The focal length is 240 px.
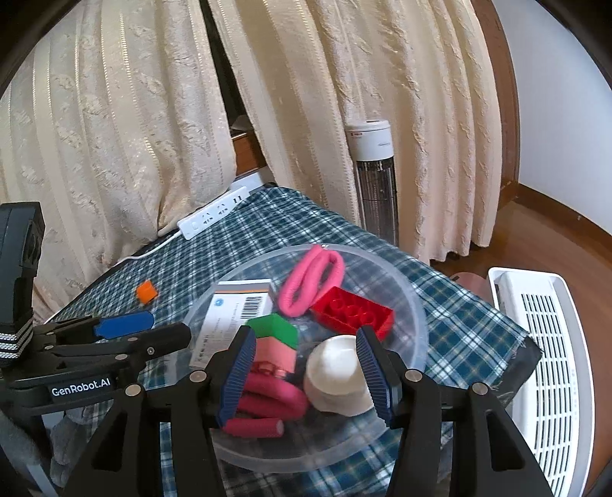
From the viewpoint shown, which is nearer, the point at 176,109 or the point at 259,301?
the point at 259,301

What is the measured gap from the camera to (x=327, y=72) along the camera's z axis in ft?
1.229

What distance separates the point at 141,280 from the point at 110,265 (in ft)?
0.833

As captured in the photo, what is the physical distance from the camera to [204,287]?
31.2 cm

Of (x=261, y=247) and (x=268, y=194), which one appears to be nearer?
(x=261, y=247)

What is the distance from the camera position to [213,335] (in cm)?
20.0

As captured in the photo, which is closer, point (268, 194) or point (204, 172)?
point (204, 172)

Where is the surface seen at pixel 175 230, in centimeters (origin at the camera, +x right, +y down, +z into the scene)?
(-34.0, -9.8, 53.6)

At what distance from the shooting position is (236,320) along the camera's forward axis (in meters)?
0.207

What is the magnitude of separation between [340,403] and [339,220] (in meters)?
0.277

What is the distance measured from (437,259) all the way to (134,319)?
1296mm

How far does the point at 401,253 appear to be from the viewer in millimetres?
264

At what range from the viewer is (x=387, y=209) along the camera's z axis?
25.36 inches

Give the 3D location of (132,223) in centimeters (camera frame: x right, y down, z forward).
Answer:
(-42.0, -10.8, 44.6)

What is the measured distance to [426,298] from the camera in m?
0.202

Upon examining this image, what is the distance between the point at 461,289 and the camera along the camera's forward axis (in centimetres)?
19.8

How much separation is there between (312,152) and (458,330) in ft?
1.658
